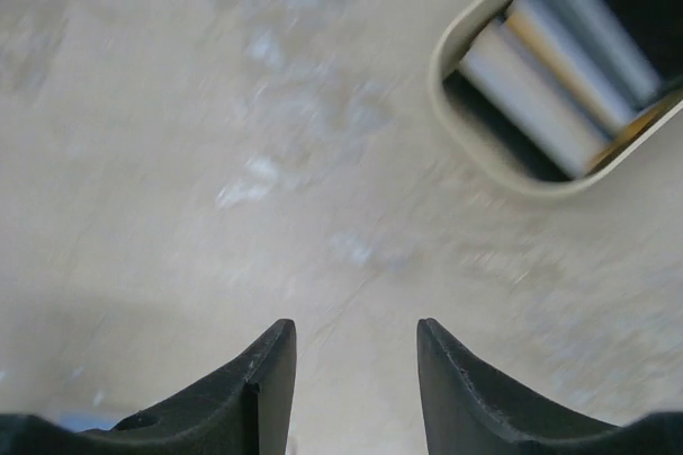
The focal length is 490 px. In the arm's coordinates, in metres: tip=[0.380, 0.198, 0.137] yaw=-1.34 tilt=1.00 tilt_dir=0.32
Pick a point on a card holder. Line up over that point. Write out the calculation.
Card holder: pixel (495, 145)
Going straight down, the gripper lands at: (389, 328)
Error right in the picture ≈ 0.059 m
Error up in the picture ≈ 0.097 m
Picture right, in the arm's axes = (cos(yaw), sin(yaw)) = (cos(-1.34), sin(-1.34)) = (0.229, -0.973)
Picture up, in the arm's axes = (-sin(yaw), cos(yaw)) = (0.973, 0.229)
Move = error right * picture right + error up * picture up = 0.059 * (0.229, -0.973) + 0.097 * (0.973, 0.229) = (0.108, -0.035) m
Target = tip + move = (0.380, 0.198) + (0.108, -0.035) = (0.488, 0.163) m
Distance to move = sqrt(0.108^2 + (-0.035)^2) = 0.114 m
Lined up to begin with (within 0.02 m)? 0.114 >= 0.02, so no
